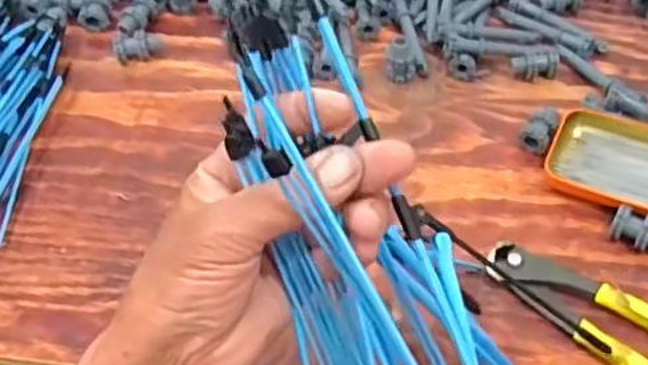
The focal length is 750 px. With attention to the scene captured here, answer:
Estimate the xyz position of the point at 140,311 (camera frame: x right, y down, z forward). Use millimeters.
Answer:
(-71, 50, 308)

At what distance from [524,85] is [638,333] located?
0.23 metres

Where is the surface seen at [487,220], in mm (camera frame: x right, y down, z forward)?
(115, 27, 520)

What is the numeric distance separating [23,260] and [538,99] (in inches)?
15.81

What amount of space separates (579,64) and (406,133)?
0.555 ft

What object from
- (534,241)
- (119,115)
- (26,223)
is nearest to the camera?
(534,241)

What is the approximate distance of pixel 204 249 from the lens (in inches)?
11.61

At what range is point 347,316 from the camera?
0.36 meters

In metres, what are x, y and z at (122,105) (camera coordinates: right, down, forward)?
(-0.164, -0.063, 0.638)

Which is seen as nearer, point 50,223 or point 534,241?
point 534,241

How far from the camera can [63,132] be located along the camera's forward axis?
62.1cm

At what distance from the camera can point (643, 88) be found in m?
0.60

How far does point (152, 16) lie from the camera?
2.281 feet

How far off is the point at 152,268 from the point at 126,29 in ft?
1.38

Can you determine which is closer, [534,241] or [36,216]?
[534,241]

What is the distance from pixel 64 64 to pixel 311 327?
40.0 cm

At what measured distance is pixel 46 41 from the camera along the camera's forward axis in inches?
25.90

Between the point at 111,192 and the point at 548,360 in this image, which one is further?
the point at 111,192

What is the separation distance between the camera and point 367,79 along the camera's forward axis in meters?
0.63

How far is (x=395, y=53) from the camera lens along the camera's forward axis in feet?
2.02

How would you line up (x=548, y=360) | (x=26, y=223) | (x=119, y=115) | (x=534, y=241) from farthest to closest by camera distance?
1. (x=119, y=115)
2. (x=26, y=223)
3. (x=534, y=241)
4. (x=548, y=360)

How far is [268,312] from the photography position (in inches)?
13.20

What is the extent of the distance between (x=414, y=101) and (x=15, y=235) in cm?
31.3
